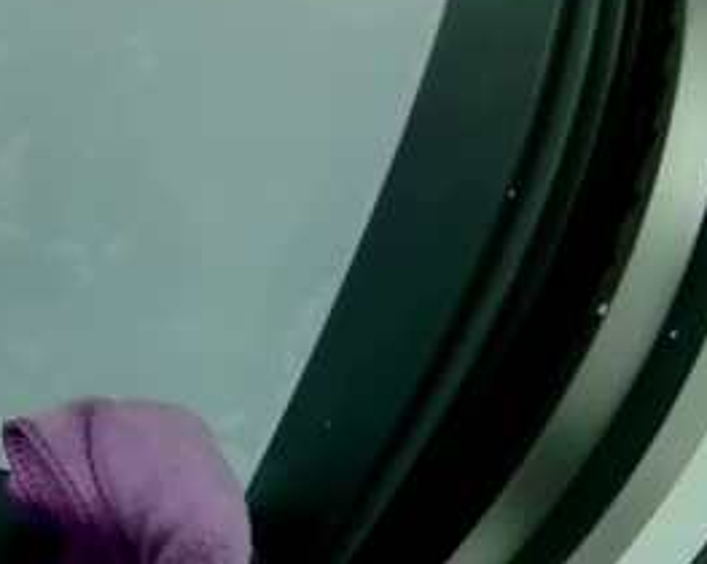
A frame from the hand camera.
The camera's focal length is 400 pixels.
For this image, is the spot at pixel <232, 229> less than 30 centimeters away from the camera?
Yes
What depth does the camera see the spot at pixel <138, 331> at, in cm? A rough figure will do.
Approximately 11 centimeters.
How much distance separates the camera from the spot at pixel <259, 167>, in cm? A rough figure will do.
That's 13 centimeters.
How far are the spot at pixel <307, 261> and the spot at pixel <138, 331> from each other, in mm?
About 61 millimeters.
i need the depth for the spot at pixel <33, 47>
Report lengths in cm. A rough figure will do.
Roughly 9 centimeters from the viewpoint.
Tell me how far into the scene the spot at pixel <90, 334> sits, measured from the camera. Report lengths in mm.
I'd estimate 107 millimeters.
